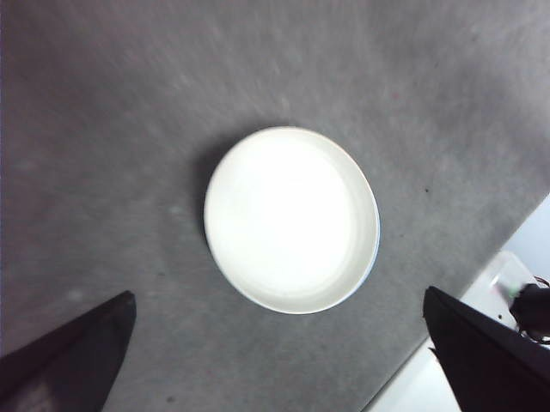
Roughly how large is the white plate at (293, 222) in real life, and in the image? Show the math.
Physical span ≈ 20.5 cm
Edge pixels: (249, 137), (333, 305)
Span in the image = √((333 - 249)² + (305 - 137)²) = 188 px
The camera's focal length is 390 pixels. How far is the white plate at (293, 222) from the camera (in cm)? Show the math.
Depth = focal length · physical span / span in the image = 390 · 20.5 / 188 = 42.5 cm
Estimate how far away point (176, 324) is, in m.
0.398
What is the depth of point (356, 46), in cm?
52.4
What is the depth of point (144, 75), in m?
0.437
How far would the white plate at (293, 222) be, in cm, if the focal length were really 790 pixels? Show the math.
Depth = focal length · physical span / span in the image = 790 · 20.5 / 188 = 86.1 cm
